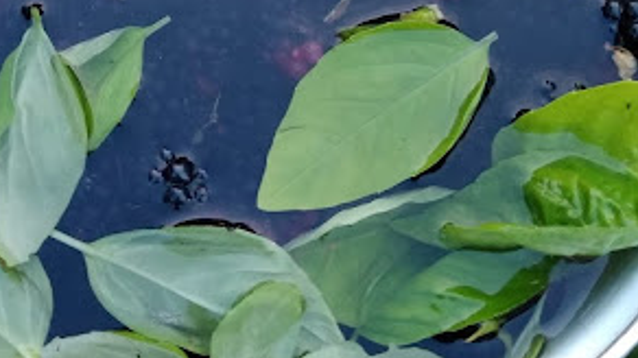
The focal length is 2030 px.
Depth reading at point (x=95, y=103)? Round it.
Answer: 44 cm
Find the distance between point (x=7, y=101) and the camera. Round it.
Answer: 44 cm
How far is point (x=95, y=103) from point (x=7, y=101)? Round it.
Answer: 2 cm
